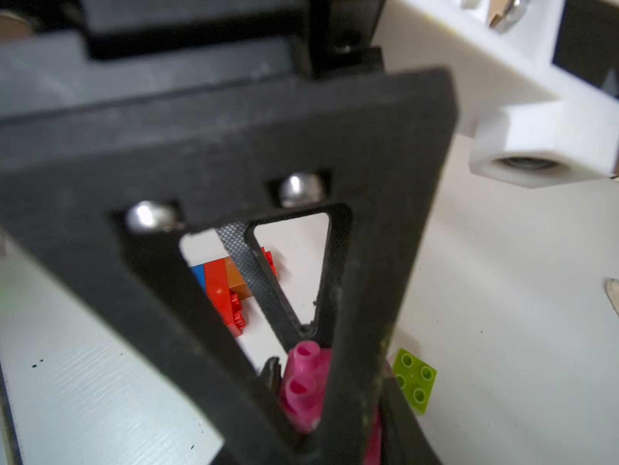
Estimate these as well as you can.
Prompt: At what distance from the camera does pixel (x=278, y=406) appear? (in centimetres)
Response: 6.4

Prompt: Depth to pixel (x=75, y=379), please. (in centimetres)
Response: 22.9

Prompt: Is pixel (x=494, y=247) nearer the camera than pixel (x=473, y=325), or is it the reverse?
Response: pixel (x=473, y=325)

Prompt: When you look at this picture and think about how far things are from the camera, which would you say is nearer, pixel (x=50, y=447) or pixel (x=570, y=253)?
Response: pixel (x=50, y=447)

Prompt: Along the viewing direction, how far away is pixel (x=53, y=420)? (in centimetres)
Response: 21.3

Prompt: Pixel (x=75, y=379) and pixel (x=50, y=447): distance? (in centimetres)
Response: 4.1

